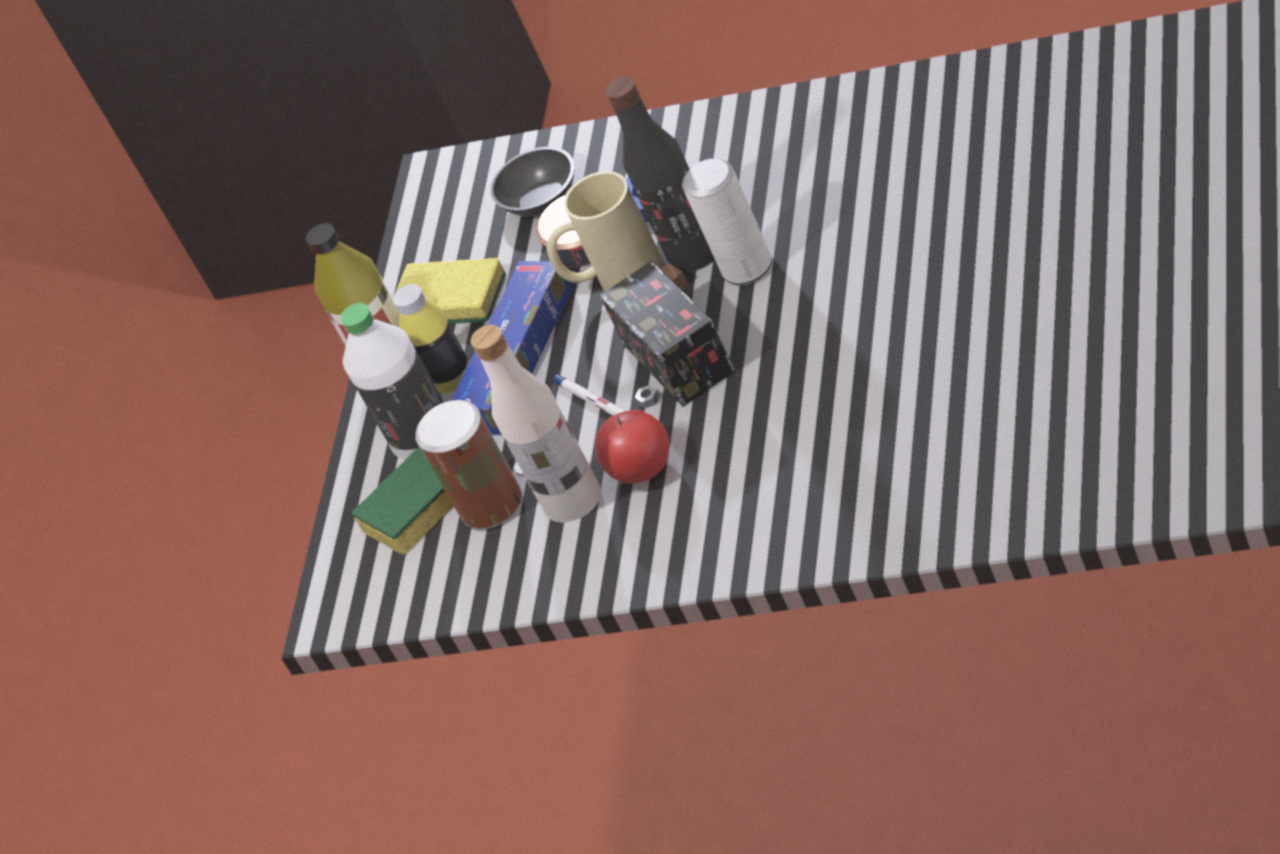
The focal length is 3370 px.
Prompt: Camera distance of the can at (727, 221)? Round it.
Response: 3.3 metres

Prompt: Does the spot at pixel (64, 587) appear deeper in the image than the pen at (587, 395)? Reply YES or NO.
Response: YES

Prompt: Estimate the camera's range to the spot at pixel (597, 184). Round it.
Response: 3.4 metres

